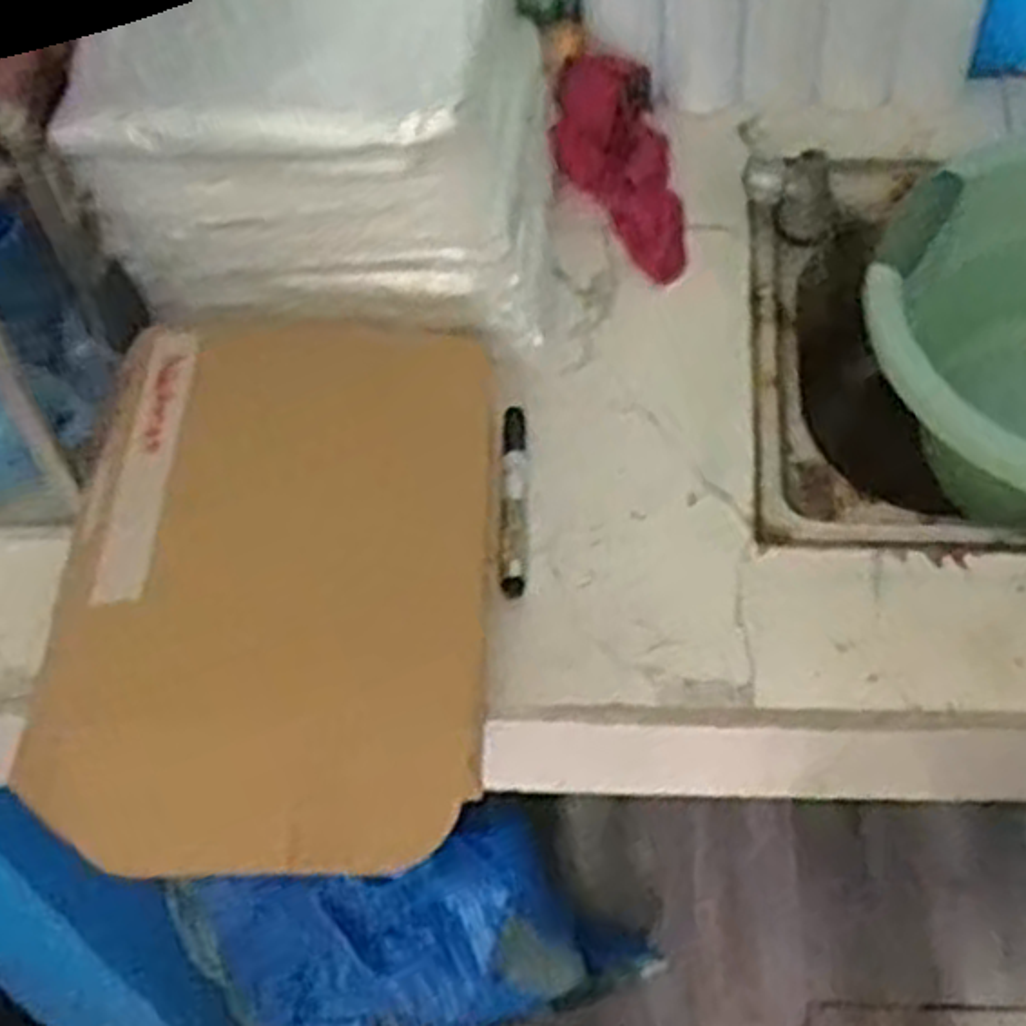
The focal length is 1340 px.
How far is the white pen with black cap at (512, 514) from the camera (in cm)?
83.0
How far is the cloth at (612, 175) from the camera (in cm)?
98.5
